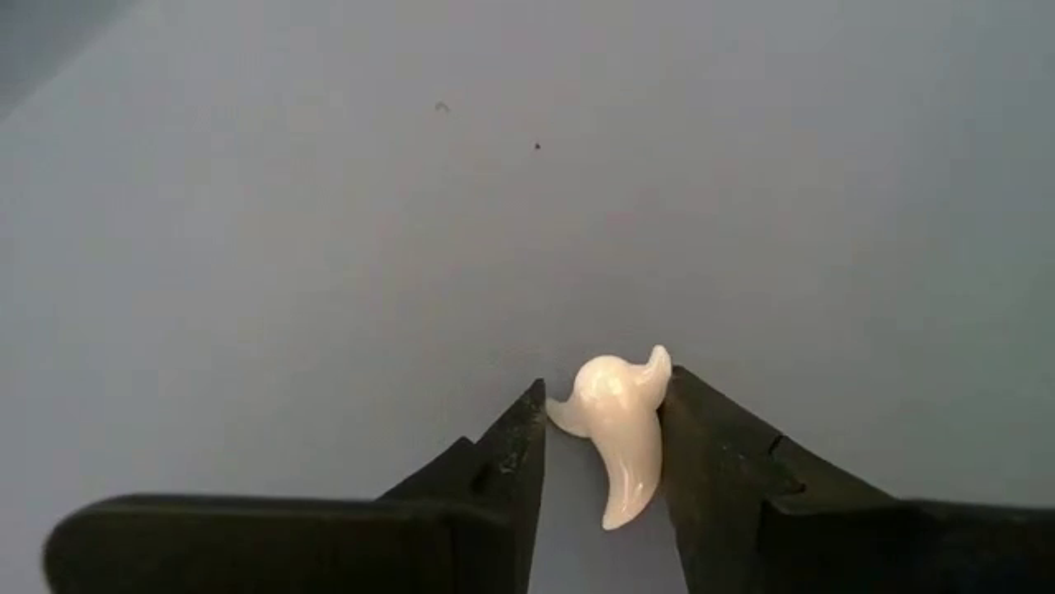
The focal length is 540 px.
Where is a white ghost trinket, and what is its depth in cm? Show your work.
Location: (614, 424)
Opposite edges: (595, 357), (657, 486)
Apparent size = sqrt((657 - 595)**2 + (486 - 357)**2) = 143 px
Real size ~ 2.5 cm
Distance from the camera = focal length * real size / apparent size = 540 * 2.5 / 143 = 9.4 cm
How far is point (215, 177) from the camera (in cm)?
11.2
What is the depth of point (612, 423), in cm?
9.3
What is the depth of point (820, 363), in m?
0.105
